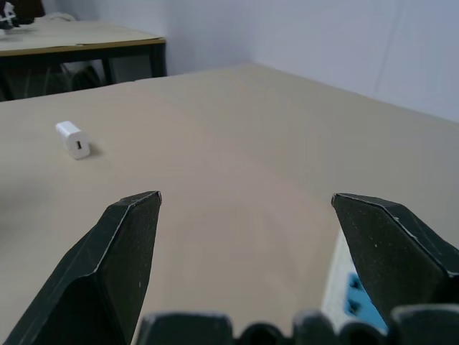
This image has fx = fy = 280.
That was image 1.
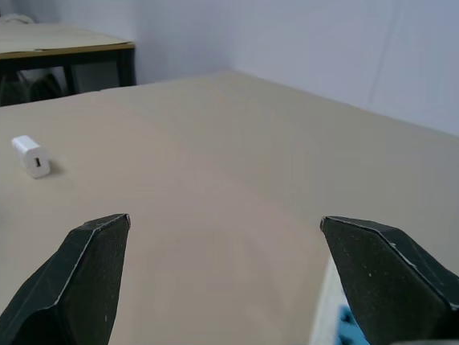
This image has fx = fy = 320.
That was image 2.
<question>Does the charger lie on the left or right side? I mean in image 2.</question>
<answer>left</answer>
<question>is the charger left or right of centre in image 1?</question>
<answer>left</answer>
